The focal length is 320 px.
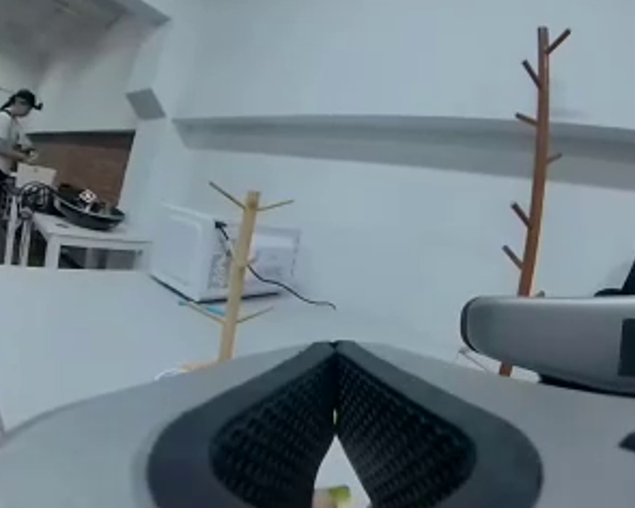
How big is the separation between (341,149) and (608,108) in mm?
1009

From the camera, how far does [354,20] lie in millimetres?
1161

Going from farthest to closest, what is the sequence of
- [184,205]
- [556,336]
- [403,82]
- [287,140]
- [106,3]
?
[106,3]
[184,205]
[287,140]
[403,82]
[556,336]

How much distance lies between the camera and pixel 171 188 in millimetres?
1961

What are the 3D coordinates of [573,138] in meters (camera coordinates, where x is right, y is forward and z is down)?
(0.836, 0.836, -0.338)

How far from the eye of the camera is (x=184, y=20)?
5.553 ft

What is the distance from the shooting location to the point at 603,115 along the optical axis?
0.710m

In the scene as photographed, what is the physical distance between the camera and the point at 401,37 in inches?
41.37

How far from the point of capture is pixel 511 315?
119 mm

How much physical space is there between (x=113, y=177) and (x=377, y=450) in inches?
131.30

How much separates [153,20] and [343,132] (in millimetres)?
1640

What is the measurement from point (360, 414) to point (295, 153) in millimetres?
1469

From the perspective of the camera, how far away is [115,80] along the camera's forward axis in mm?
2581

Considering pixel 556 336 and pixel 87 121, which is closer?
pixel 556 336

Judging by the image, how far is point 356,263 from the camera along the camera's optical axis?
1.291 meters

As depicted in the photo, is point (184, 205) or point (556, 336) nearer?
point (556, 336)

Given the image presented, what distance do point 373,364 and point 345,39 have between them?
144.0 centimetres

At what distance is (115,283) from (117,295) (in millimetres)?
111

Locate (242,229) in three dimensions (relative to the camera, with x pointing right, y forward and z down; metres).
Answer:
(-0.118, 0.504, -0.037)

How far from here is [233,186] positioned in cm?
169.0

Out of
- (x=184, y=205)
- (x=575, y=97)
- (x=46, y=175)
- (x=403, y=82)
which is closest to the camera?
(x=575, y=97)

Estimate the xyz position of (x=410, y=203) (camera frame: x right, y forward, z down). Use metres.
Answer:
(0.349, 1.182, -0.184)

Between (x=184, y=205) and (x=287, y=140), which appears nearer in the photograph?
(x=287, y=140)
